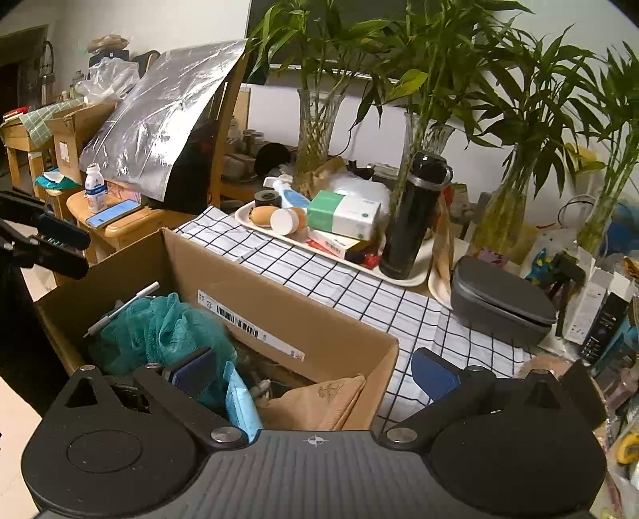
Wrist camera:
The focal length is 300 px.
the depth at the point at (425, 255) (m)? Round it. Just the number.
0.64
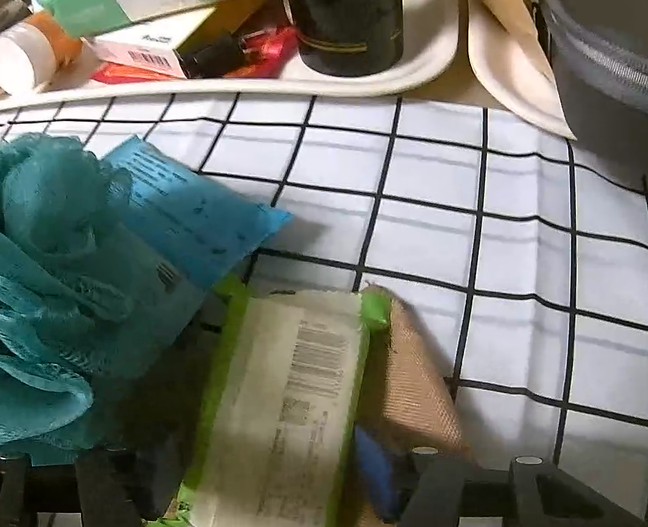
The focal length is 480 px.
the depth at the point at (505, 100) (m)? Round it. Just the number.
0.23
